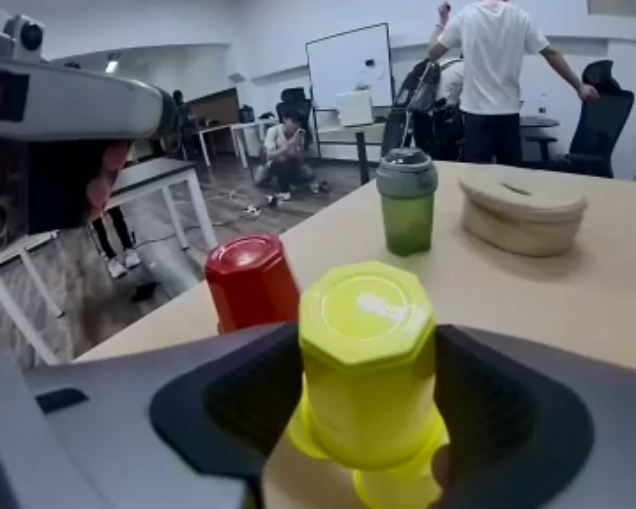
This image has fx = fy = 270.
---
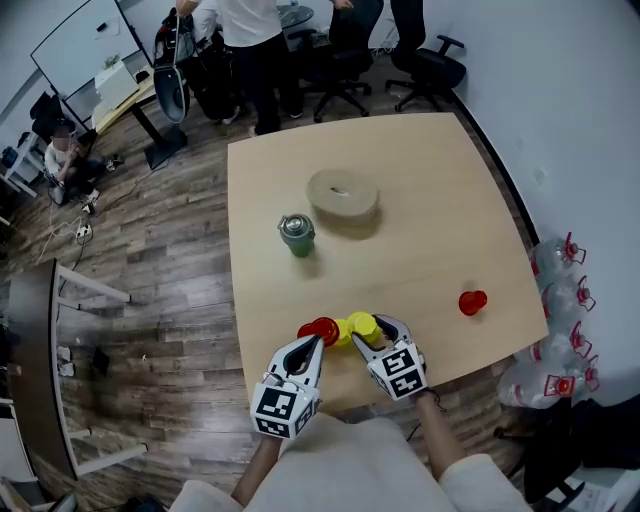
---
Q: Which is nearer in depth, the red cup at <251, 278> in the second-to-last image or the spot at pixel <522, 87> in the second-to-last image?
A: red cup at <251, 278> in the second-to-last image
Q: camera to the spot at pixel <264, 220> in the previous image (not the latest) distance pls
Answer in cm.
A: 245
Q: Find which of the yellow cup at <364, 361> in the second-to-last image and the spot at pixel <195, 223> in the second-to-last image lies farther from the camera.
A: spot at pixel <195, 223> in the second-to-last image
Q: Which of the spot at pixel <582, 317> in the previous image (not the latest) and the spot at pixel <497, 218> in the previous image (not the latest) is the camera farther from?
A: spot at pixel <497, 218> in the previous image (not the latest)
